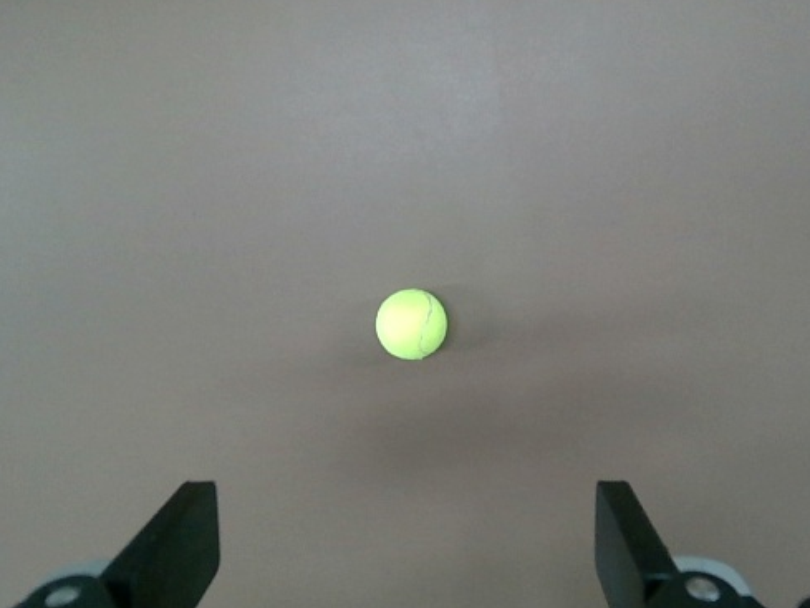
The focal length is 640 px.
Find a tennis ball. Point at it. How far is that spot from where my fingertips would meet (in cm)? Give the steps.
Where the fingertips would meet: pixel (408, 491), depth: about 16.4 cm
Tennis ball: pixel (413, 320), depth: about 58.1 cm
Ahead = object depth - fingertip depth = 58.1 - 16.4 = 41.7 cm
Right of the fingertips: about -2.2 cm
Down from the fingertips: about 0.2 cm
Straight-line distance = sqrt(ahead^2 + right^2 + down^2) = sqrt(41.7^2 + (-2.2)^2 + 0.2^2) = 41.8 cm
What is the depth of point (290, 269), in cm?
63.5
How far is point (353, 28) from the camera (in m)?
0.610
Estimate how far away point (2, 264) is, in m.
0.643
